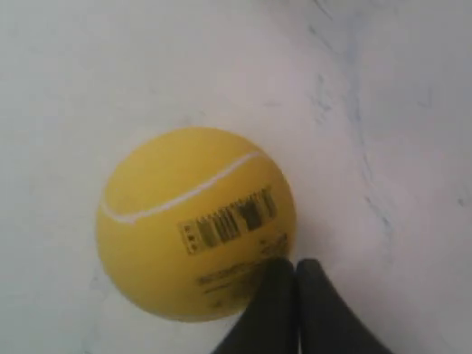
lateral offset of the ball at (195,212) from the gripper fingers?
About 23 millimetres left.
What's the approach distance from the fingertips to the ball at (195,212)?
6 millimetres or so.
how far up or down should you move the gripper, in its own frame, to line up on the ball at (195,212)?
It's 28 millimetres up in the gripper's frame.
